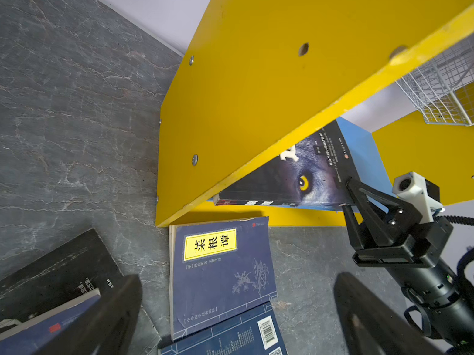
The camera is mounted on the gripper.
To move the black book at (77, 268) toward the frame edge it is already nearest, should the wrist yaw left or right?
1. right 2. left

1

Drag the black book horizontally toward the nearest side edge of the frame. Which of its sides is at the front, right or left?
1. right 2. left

2

